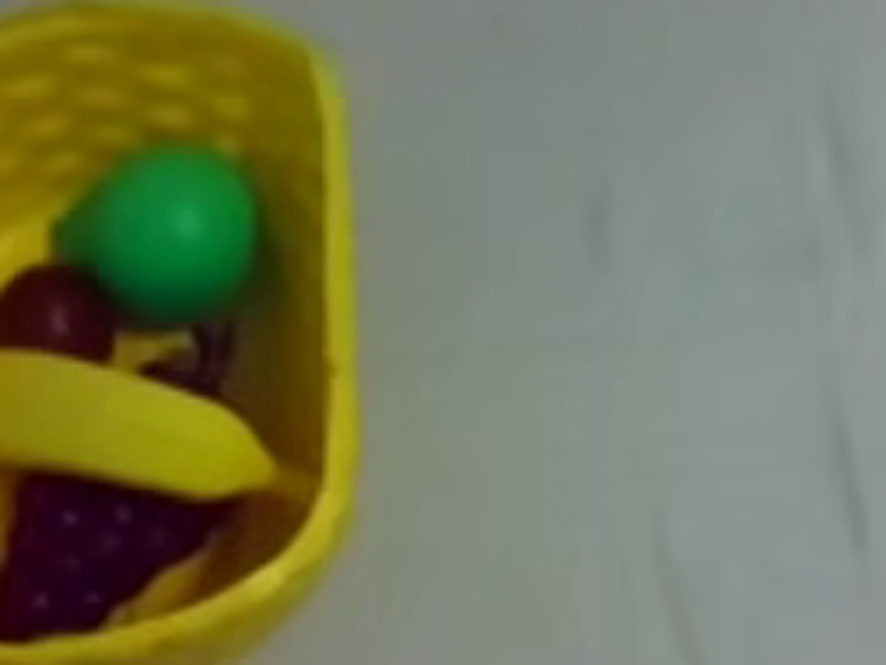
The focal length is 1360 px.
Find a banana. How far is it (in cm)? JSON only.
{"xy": [106, 425], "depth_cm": 44.8}
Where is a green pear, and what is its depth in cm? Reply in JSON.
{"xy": [159, 232], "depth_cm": 48.9}
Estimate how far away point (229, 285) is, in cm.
50.5
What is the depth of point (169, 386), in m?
0.498
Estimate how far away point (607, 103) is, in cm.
57.8
